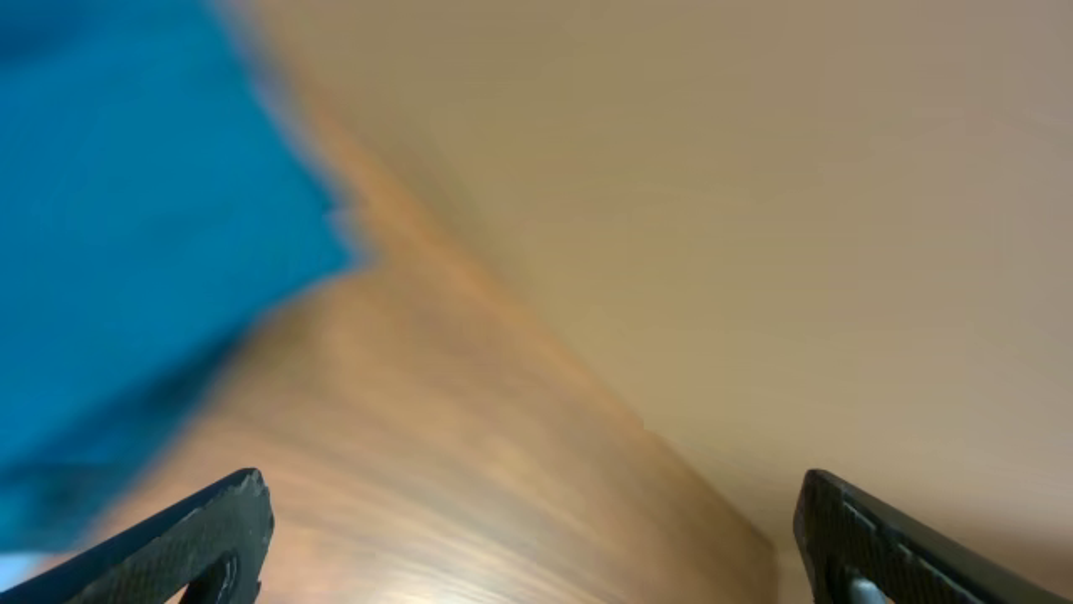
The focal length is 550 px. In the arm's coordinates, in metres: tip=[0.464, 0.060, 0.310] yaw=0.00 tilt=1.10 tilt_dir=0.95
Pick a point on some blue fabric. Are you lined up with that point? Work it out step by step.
Blue fabric: pixel (170, 229)
Spot straight below the gripper: (110, 496)
Error right in the picture ≈ -0.024 m, ignoring height (the point only appears right of the landing spot because of the viewpoint)
Error up in the picture ≈ 0.108 m
Picture right, in the arm's axes = (cos(yaw), sin(yaw)) = (cos(0.00), sin(0.00)) = (1.000, 0.000)
Picture up, in the arm's axes = (-sin(yaw), cos(yaw)) = (0.000, 1.000)
Move = error right × picture right + error up × picture up = -0.024 × (1.000, 0.000) + 0.108 × (0.000, 1.000) = (-0.024, 0.108) m
New position = tip + move = (0.464, 0.060) + (-0.024, 0.108) = (0.440, 0.168) m
Distance to move = √((-0.024)² + 0.108²) = 0.111 m
Lined up (within 0.02 m)? 0.111 ≥ 0.02, so no
